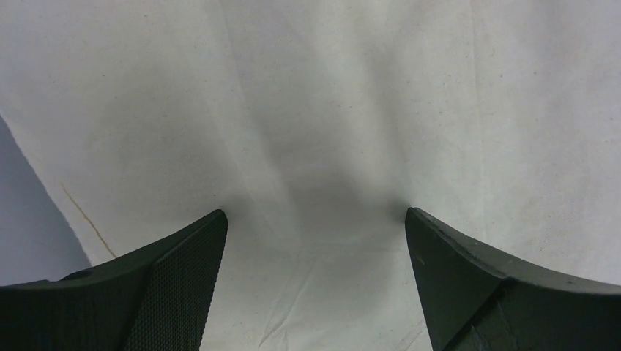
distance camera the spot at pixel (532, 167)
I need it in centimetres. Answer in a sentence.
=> The camera is separated from the spot at pixel (532, 167) by 14.6 centimetres.
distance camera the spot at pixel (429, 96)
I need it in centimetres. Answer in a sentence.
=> The camera is separated from the spot at pixel (429, 96) by 14.0 centimetres.
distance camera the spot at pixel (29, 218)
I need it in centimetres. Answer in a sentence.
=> The camera is separated from the spot at pixel (29, 218) by 16.6 centimetres.
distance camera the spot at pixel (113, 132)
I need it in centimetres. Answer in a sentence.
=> The camera is separated from the spot at pixel (113, 132) by 15.2 centimetres.
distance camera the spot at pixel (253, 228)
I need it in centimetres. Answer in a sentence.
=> The camera is separated from the spot at pixel (253, 228) by 16.2 centimetres.
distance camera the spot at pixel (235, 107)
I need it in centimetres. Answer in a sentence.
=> The camera is separated from the spot at pixel (235, 107) by 14.6 centimetres.
